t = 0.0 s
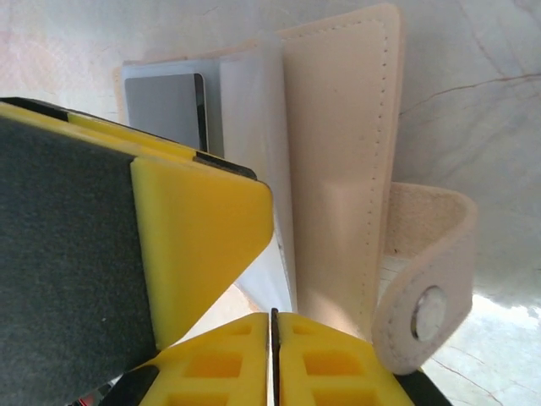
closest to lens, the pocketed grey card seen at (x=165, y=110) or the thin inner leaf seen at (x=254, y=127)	The thin inner leaf.
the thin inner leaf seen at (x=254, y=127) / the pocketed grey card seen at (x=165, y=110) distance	5 centimeters.
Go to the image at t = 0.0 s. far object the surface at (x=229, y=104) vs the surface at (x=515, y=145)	The surface at (x=229, y=104).
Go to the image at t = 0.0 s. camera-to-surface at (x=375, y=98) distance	10 centimeters.
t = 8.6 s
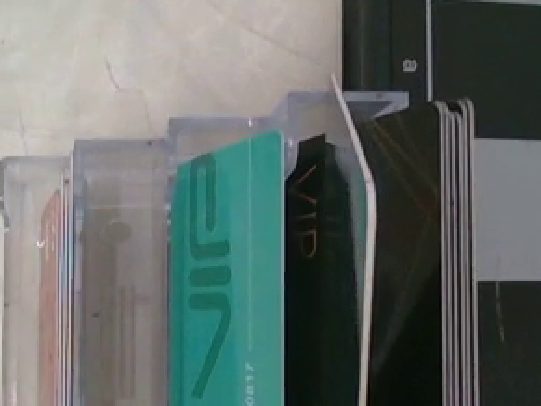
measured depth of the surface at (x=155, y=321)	18 centimeters.
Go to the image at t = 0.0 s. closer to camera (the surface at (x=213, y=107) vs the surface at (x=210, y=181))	The surface at (x=210, y=181).
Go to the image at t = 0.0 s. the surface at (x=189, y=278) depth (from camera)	6 centimeters.
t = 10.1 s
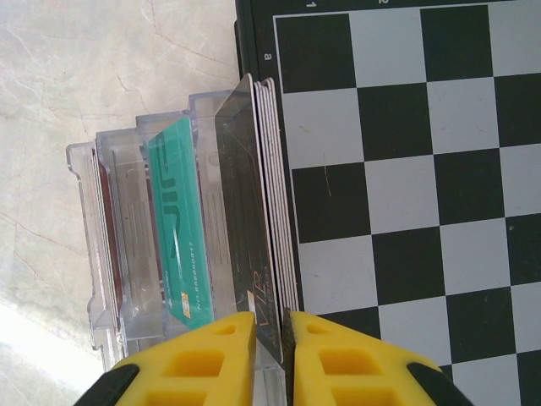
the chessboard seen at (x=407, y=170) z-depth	18 centimeters.
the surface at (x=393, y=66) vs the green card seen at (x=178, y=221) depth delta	4 centimeters.
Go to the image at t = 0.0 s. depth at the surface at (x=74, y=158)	5 centimeters.
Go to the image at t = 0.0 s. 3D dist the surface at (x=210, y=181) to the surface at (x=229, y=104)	6 centimeters.
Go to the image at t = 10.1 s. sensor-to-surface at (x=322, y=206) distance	18 centimeters.
